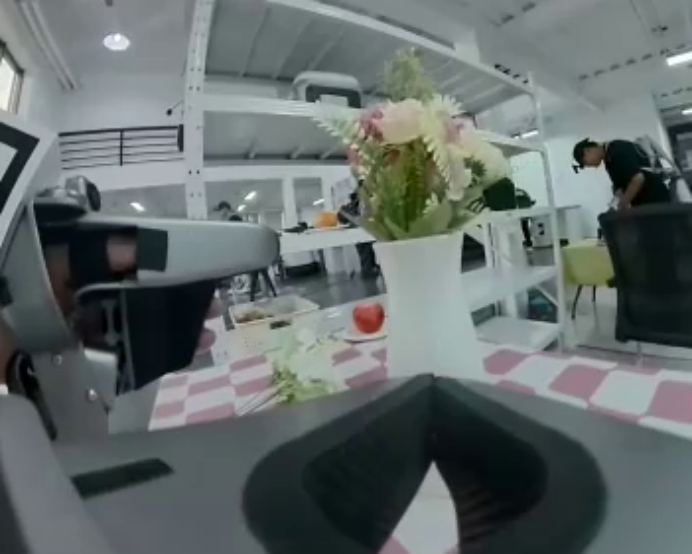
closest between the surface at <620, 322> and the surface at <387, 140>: the surface at <387, 140>
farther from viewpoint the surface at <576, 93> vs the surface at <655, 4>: the surface at <576, 93>
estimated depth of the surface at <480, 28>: 1889 millimetres
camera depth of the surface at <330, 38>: 1033 millimetres
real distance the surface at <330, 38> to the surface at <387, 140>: 1216 millimetres
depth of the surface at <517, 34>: 1873 millimetres
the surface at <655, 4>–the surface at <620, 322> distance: 3167 millimetres
